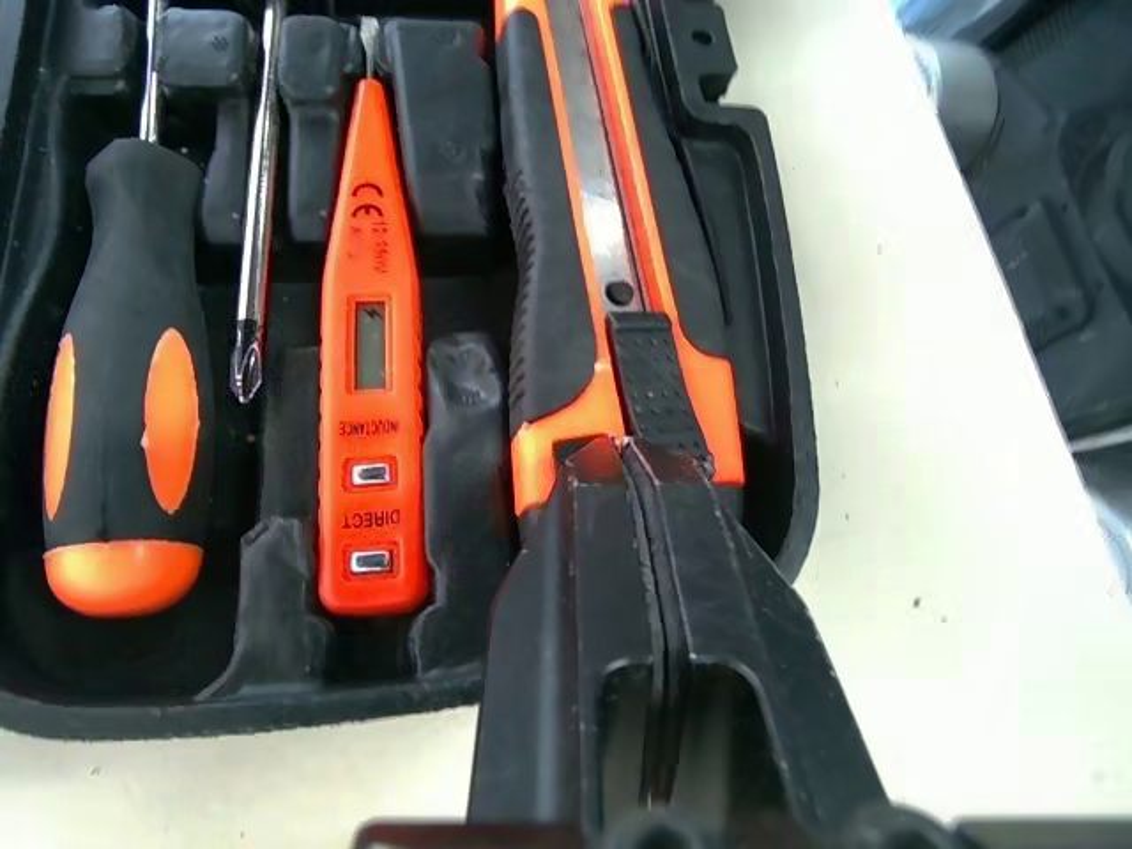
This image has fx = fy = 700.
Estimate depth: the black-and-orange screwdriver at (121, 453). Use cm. 10.7 centimetres
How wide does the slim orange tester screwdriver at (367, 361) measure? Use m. 0.016 metres
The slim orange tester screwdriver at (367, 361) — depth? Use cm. 12.0 centimetres
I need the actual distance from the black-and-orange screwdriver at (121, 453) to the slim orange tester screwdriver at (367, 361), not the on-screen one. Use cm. 4.0 centimetres
